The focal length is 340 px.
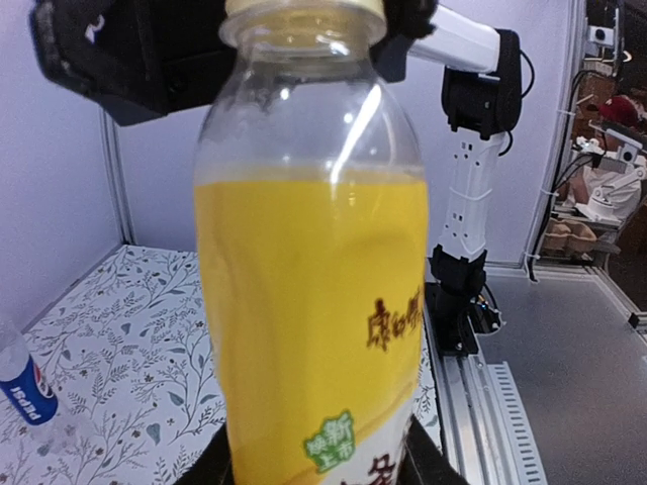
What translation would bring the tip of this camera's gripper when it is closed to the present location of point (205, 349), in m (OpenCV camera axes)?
(-0.177, 0.120, 0.402)

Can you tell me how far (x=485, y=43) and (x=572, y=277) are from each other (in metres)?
0.69

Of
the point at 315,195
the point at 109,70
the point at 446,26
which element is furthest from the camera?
the point at 446,26

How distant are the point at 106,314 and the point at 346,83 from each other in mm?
650

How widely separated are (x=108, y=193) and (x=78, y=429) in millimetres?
603

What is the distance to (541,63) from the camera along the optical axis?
54.3 centimetres

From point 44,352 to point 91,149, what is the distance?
46.8cm

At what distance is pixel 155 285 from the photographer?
63.5cm

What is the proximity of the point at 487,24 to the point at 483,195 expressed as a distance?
0.39 m

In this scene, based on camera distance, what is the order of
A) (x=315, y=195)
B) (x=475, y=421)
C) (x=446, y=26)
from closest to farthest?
(x=315, y=195)
(x=446, y=26)
(x=475, y=421)

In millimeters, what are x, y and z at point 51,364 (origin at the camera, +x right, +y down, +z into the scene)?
(-433, 203, 413)

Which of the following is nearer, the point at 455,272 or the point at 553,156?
the point at 455,272

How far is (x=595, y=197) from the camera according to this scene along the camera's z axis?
1034 millimetres

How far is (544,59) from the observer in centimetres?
53.9

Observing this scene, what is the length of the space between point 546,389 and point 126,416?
0.60 metres

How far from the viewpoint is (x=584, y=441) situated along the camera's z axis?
0.32 metres

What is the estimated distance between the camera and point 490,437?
1.167 ft

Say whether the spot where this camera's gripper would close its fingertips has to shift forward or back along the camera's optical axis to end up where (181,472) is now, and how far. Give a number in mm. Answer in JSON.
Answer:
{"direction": "back", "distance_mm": 38}

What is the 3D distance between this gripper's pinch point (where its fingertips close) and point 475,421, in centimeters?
40.3

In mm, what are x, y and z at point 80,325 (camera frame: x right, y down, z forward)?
(-431, 157, 504)

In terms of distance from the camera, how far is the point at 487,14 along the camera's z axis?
0.52 m

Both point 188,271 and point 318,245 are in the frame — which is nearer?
point 318,245

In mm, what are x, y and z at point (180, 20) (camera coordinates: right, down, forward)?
(-53, -82, 105)

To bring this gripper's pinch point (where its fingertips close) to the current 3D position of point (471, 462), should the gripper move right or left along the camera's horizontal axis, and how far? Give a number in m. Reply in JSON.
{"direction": "right", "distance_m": 0.032}

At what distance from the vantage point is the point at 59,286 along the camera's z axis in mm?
593

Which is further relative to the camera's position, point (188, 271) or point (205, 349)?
point (188, 271)

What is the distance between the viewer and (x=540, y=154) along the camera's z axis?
627 mm
